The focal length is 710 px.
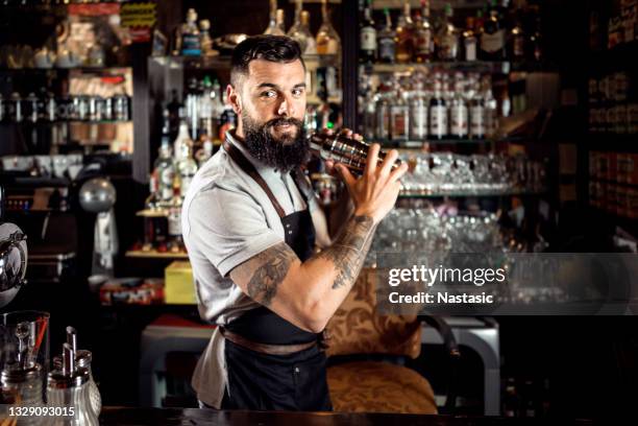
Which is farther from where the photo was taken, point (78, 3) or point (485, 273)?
point (78, 3)

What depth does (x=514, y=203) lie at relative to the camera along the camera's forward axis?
11.9ft

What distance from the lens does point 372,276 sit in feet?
8.87

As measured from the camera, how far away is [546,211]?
3.59m

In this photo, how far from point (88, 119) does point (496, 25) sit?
7.20 feet

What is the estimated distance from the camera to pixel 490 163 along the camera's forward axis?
140 inches

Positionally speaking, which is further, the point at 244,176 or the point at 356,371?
the point at 356,371

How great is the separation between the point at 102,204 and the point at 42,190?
12.6 inches

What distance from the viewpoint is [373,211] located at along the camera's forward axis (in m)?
1.57

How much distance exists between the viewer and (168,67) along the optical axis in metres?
3.79

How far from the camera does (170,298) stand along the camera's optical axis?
11.2 feet

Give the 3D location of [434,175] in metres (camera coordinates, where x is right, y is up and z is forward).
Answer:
(0.57, 0.18, 3.54)

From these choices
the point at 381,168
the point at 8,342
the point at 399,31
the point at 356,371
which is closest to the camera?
the point at 8,342

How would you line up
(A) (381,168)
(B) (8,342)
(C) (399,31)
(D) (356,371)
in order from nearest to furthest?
(B) (8,342), (A) (381,168), (D) (356,371), (C) (399,31)

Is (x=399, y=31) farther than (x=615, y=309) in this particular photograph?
Yes

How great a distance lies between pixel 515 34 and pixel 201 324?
206 centimetres

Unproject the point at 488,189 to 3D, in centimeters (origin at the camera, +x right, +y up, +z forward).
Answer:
(85, 12, 355)

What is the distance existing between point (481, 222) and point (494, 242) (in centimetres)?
12

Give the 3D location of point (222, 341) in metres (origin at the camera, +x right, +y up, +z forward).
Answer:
(-0.25, -0.34, 1.85)

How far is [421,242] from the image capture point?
3.48 m

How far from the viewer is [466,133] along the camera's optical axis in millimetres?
3551

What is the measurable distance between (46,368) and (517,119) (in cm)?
295

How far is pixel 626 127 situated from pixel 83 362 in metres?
2.36
